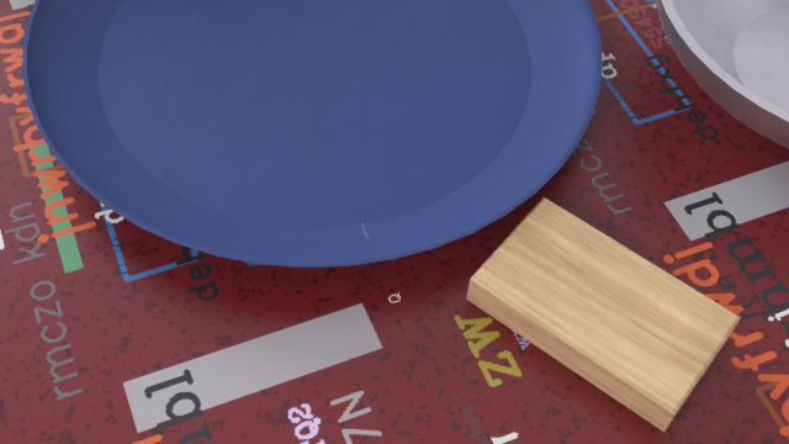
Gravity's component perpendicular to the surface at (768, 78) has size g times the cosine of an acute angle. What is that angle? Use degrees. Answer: 0
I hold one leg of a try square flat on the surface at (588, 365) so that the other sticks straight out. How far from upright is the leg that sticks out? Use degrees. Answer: 89
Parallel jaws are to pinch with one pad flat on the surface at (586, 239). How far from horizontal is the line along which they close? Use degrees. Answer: 90
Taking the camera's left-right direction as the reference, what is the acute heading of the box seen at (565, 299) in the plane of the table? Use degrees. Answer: 38
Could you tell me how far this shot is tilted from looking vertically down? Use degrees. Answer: 36
